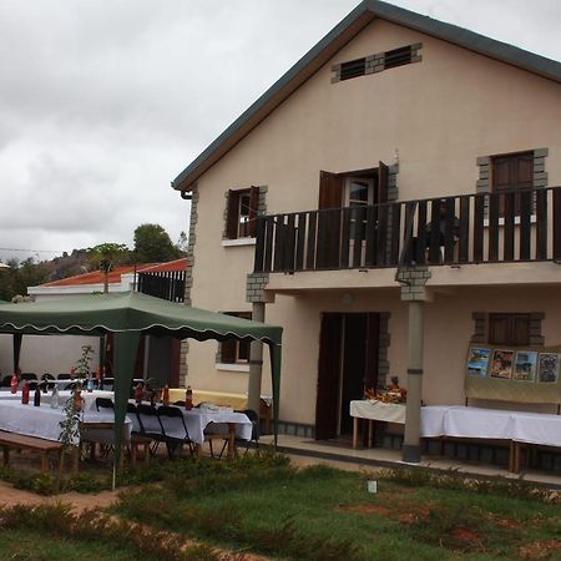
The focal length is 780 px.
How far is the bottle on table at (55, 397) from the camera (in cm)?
1040.2
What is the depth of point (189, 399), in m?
10.66
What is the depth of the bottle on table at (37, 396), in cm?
1054.7
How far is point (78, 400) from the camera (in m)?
8.93
